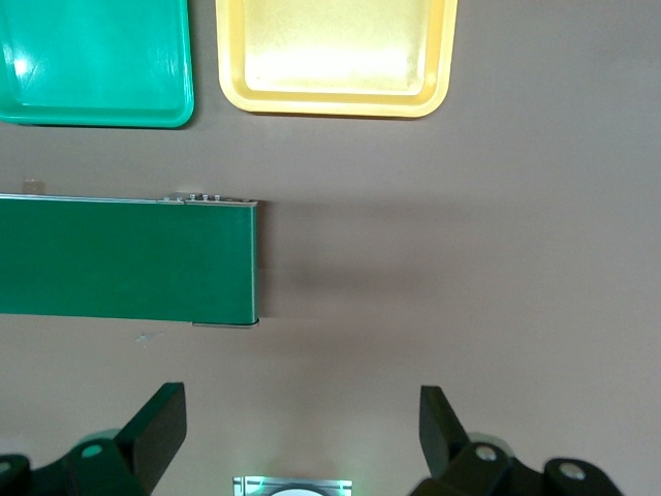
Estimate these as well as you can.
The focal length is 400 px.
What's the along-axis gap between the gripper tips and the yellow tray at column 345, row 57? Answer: Approx. 342 mm.
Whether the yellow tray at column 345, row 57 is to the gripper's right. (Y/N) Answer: Y
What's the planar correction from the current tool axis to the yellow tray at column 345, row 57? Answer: Right 29 mm; up 251 mm.
